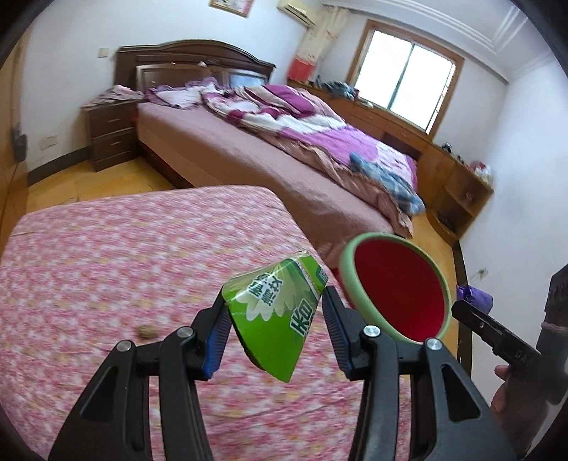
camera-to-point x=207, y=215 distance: 0.344 meters
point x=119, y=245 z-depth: 0.245 meters
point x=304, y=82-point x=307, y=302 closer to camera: Point x=307, y=302
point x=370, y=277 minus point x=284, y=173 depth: -0.355 meters
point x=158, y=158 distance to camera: 1.276 meters
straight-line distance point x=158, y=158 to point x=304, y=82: 2.664 meters
